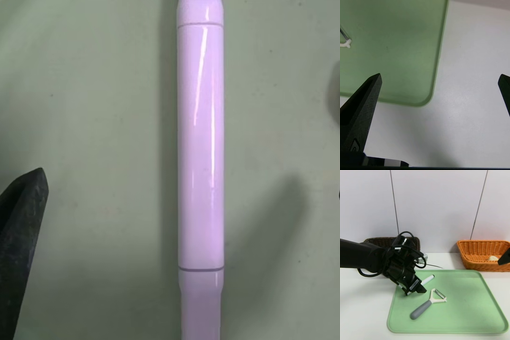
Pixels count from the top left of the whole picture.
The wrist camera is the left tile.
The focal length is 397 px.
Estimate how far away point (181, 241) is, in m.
0.14
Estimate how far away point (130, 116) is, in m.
0.14
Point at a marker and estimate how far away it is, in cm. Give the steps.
Position in the image: (201, 176)
Edges: (177, 171), (223, 171)
Size in pixels = 223 - 177 = 46 px
Physical size ~ 1.6 cm
Depth = focal length * physical size / size in pixels = 397 * 1.6 / 46 = 13.8 cm
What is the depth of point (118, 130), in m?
0.14
